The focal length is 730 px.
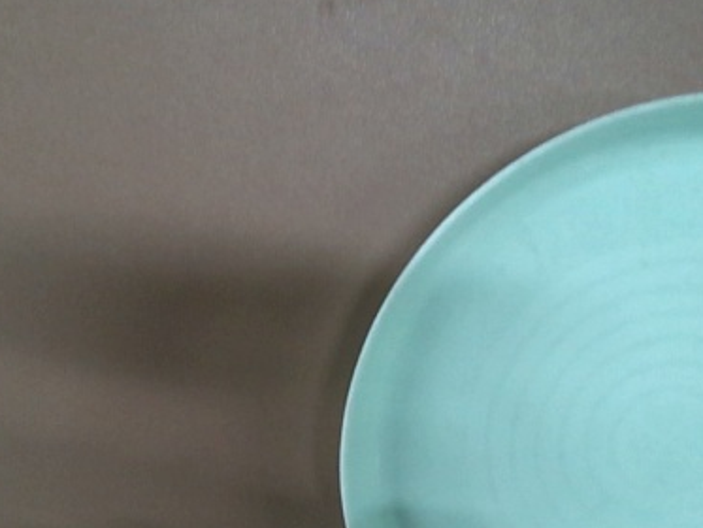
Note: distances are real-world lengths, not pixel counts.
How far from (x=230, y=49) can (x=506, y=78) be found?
0.068 meters

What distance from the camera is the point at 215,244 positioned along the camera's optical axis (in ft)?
0.627

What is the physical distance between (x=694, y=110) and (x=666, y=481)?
10.0 cm

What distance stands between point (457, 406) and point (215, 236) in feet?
0.260

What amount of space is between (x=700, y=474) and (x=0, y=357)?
19.7 cm

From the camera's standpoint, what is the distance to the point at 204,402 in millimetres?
197

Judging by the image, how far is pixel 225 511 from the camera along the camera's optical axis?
0.660ft

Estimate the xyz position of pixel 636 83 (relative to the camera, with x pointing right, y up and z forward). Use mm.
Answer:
(70, 44, 190)

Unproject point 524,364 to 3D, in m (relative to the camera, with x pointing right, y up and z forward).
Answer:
(0.047, -0.027, 0.198)

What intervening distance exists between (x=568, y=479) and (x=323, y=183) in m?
0.107

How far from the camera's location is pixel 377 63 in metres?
0.187

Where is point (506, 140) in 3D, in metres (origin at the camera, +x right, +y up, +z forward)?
(0.039, 0.031, 0.191)

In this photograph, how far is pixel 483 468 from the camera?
0.201 metres

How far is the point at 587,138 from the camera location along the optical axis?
7.23 inches

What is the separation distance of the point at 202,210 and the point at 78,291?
0.040 m

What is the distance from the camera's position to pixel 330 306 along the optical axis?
0.638ft

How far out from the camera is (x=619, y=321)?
197 mm

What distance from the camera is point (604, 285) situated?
0.642ft

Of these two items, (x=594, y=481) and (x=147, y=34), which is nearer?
(x=147, y=34)
